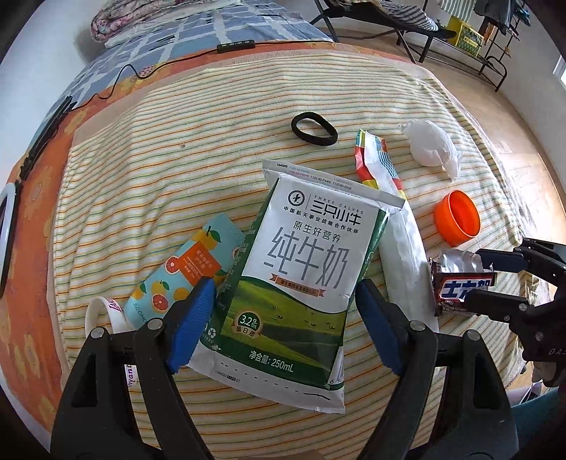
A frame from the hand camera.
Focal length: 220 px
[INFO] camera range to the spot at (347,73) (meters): 0.23
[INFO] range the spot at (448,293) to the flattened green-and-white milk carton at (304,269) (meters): 0.11
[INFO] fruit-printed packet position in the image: (188,269)
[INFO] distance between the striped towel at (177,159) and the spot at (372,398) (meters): 0.24
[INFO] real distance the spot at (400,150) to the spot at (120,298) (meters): 0.27
